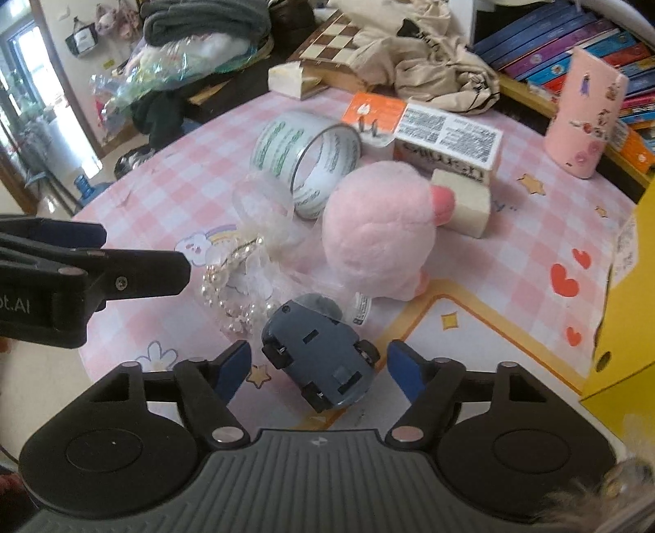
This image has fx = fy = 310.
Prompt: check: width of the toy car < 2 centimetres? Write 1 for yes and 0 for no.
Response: 0

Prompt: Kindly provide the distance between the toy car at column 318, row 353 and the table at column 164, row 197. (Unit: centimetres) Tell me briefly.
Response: Straight line: 25.4 centimetres.

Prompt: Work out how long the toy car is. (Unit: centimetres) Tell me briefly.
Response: Looks like 6.4 centimetres.

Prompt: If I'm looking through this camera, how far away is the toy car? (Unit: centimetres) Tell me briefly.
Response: Its depth is about 14.7 centimetres.

